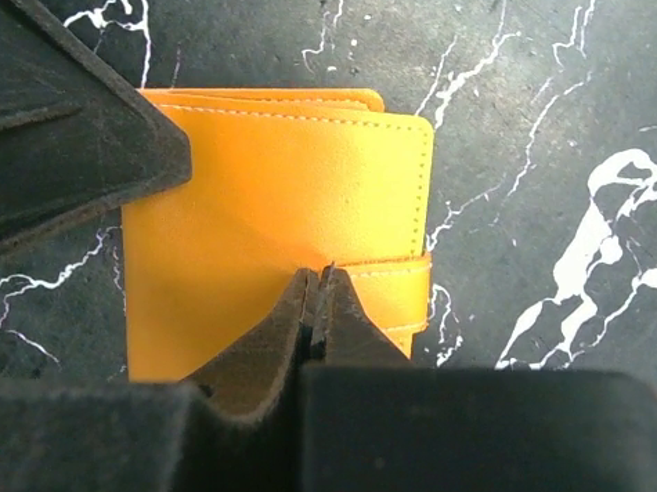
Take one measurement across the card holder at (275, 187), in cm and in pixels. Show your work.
Real size ~ 8.3 cm
Edges: (125, 234), (425, 234)
Size in the image = 425 - 125 = 300 px
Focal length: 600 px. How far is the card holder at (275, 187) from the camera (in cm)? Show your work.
Depth = focal length * real size / size in the image = 600 * 8.3 / 300 = 16.6 cm
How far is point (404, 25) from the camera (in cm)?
16.5
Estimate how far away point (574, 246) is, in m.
0.182
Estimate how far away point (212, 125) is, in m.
0.154
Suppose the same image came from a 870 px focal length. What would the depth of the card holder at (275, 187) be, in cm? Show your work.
Depth = focal length * real size / size in the image = 870 * 8.3 / 300 = 24.1 cm
